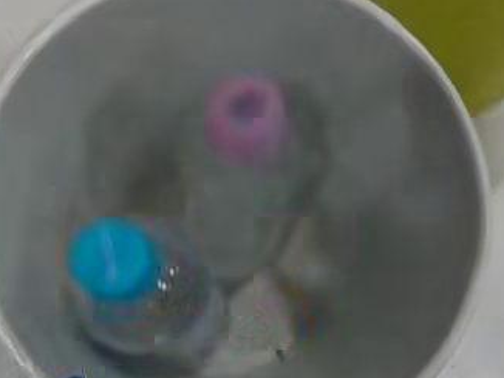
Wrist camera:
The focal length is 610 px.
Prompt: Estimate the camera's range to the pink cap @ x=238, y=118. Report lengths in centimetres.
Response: 26.2 centimetres.

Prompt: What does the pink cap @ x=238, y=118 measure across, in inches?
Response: 1.4 inches.

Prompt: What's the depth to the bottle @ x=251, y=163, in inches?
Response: 11.1 inches.

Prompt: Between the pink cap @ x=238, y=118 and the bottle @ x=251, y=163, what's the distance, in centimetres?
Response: 2.7 centimetres.

